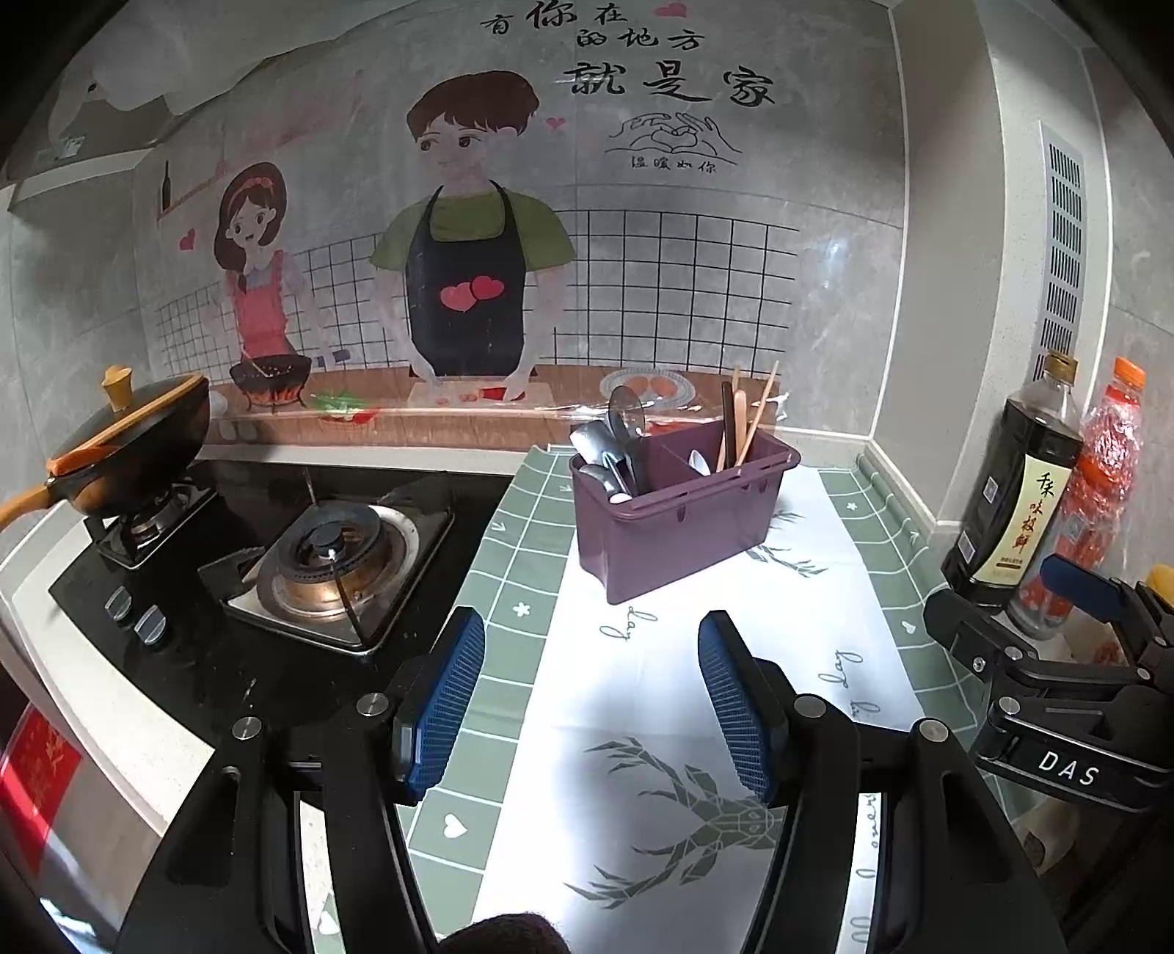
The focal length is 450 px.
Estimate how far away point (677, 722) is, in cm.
27.4
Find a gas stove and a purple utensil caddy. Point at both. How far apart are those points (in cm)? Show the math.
Gas stove: pixel (226, 614), depth ≈ 32.4 cm
Purple utensil caddy: pixel (690, 521), depth ≈ 35.5 cm
Offset in the image plane ≈ 44.5 cm
Depth offset = 35.5 − 32.4 = 3.1 cm
Total distance = √(offset in the image plane² + depth offset²) = √(44.5² + 3.1²) = 44.6 cm
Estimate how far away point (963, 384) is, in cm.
32.0
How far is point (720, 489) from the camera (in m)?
0.34
